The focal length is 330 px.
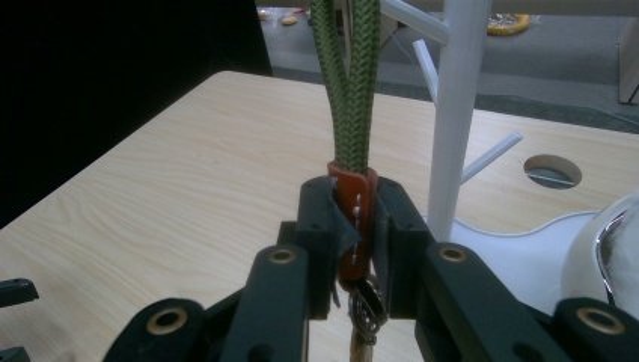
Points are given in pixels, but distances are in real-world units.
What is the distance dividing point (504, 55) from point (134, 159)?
1.878m

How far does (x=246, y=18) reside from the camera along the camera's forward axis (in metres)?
1.246

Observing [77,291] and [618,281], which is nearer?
[618,281]

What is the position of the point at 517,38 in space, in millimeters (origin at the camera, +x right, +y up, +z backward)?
(1111, 796, -1818)

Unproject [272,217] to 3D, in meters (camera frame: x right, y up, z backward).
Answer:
(-0.049, -0.039, -0.343)

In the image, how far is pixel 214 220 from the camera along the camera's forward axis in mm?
354

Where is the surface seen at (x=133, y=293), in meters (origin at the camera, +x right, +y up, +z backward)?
(-0.177, -0.107, -0.310)

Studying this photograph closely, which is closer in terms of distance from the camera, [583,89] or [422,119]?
[422,119]

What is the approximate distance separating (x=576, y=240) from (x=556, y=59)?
185.7cm

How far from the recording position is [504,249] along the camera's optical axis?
26.1cm

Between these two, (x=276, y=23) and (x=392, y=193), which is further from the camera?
(x=276, y=23)

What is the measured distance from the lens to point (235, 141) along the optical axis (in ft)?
1.473

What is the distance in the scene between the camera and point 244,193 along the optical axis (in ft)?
1.229

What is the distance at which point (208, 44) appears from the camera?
1.193m

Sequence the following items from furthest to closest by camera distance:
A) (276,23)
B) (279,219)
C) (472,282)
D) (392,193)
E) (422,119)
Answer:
(276,23) > (422,119) > (279,219) > (392,193) > (472,282)

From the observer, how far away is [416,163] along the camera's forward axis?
1.176 feet

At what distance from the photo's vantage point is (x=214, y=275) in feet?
1.009

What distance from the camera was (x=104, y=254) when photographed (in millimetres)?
350

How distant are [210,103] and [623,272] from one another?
1.725ft

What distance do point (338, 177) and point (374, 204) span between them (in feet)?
0.043

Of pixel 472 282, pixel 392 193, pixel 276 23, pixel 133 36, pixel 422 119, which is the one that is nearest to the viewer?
pixel 472 282

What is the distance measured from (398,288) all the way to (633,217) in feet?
0.526

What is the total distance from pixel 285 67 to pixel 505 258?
1.985m
